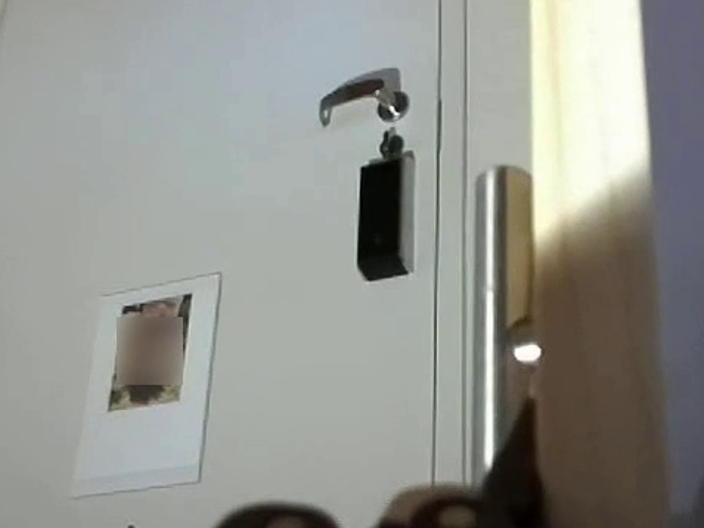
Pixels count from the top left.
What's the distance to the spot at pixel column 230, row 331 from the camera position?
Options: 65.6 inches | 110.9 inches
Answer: 65.6 inches
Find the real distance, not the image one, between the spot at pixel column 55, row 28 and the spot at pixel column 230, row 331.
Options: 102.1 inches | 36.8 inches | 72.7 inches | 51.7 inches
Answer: 36.8 inches
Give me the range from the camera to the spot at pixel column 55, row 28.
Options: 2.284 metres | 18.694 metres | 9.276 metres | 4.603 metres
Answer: 2.284 metres
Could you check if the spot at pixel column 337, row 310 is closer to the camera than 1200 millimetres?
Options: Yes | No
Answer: No
